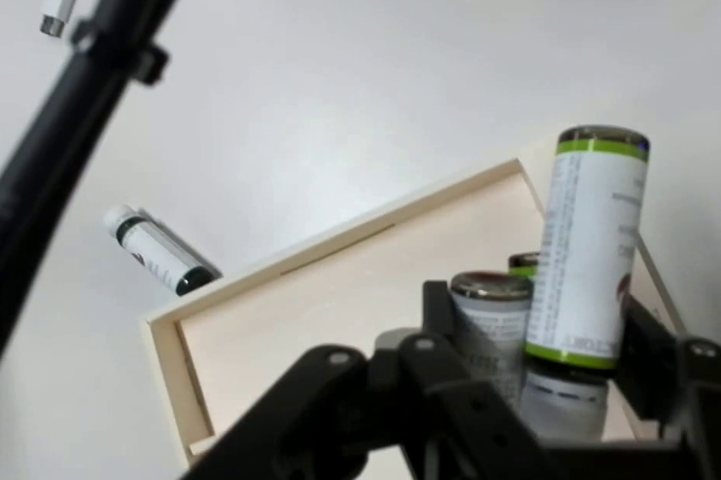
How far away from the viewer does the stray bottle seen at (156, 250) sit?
Somewhere near 14.5 inches.
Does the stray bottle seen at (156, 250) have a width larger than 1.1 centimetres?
yes
